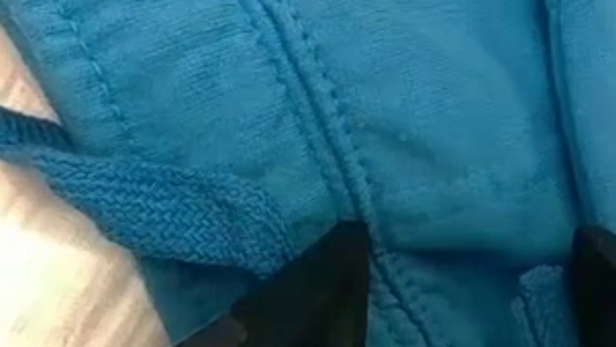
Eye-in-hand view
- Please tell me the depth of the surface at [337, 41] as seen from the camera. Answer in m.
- 0.112 metres
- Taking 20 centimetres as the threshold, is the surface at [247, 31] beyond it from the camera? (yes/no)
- no
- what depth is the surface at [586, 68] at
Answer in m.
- 0.116 metres
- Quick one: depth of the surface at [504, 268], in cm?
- 11.0 centimetres
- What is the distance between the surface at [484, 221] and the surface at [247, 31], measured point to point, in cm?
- 5.1 centimetres
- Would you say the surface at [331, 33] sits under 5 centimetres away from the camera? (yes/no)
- no
